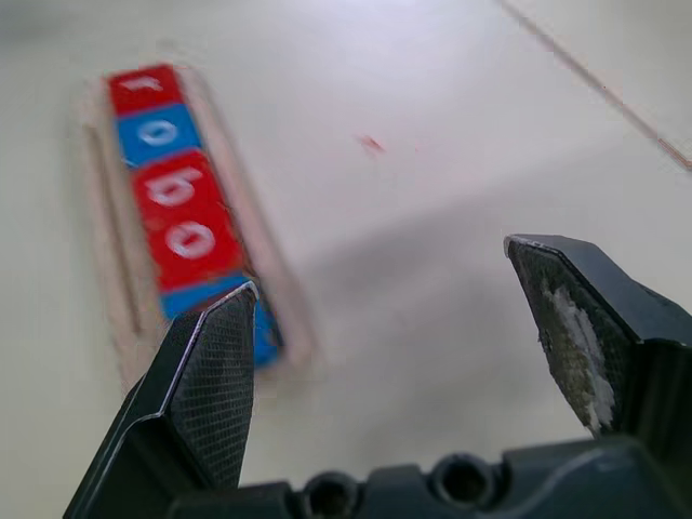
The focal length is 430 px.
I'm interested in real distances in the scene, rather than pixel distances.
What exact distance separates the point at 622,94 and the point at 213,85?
0.205 metres

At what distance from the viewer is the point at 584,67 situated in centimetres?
22.7

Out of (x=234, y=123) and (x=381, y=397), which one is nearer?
(x=381, y=397)

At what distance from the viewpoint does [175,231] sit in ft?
0.470

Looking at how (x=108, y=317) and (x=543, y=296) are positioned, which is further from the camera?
(x=108, y=317)

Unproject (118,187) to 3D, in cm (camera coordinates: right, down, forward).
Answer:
(-8.0, -2.6, 15.2)

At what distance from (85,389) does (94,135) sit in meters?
0.097

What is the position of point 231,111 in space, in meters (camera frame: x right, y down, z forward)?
(-0.047, -0.064, 0.183)

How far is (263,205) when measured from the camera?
6.30 inches

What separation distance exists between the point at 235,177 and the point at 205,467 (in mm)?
119

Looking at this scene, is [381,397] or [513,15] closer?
[381,397]

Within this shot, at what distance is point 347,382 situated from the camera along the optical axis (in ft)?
0.430

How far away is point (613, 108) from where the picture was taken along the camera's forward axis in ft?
0.695

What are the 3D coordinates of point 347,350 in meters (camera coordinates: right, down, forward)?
(0.002, 0.029, 0.137)

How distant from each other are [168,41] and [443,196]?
0.488 feet

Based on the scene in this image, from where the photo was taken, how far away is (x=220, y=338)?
0.082 metres

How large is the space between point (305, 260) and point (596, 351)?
3.96 inches

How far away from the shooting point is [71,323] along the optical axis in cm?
13.0

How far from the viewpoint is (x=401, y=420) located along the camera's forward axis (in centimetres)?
12.6

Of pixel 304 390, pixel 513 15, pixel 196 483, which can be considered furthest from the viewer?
pixel 513 15

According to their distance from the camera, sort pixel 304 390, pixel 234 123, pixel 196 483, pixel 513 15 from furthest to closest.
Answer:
pixel 513 15 > pixel 234 123 > pixel 304 390 > pixel 196 483

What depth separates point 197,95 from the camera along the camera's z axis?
185mm

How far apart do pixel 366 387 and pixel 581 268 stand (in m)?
0.077
